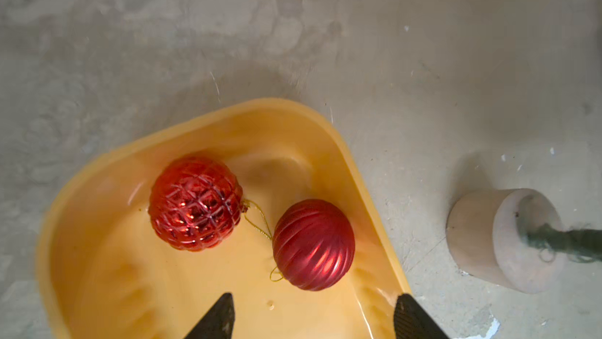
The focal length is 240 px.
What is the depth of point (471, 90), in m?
0.26
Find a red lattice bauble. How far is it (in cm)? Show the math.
Position in the image: (195, 208)
Edges: (159, 176), (231, 231)
Size in the image = sqrt((231 - 159)^2 + (231 - 176)^2) = 91 px
Actual size: about 5.3 cm
Distance from the camera = focal length * actual size / size in the image = 240 * 5.3 / 91 = 14.0 cm
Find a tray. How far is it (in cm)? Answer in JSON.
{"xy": [127, 292], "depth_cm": 15.6}
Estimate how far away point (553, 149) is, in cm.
27.9
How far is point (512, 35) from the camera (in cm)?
29.0
